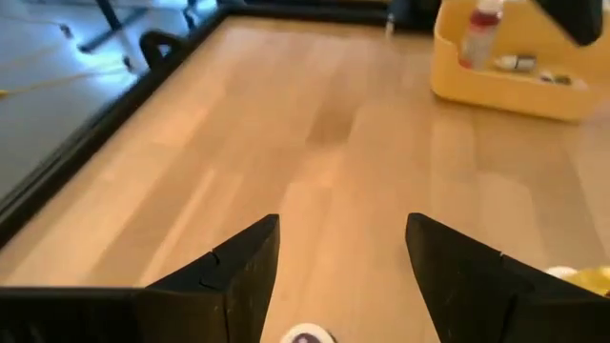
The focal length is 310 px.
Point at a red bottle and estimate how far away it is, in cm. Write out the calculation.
Position in the image: (486, 15)
Opposite edges: (467, 29), (493, 36)
Apparent span = sqrt((493 - 467)^2 + (36 - 29)^2) = 27 px
Physical span: about 3.3 cm
Depth = focal length * physical span / apparent span = 310 * 3.3 / 27 = 37.9 cm
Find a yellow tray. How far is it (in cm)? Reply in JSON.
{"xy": [505, 90], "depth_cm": 34.6}
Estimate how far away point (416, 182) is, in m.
0.31
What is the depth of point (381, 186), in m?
0.31
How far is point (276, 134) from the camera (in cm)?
36.7
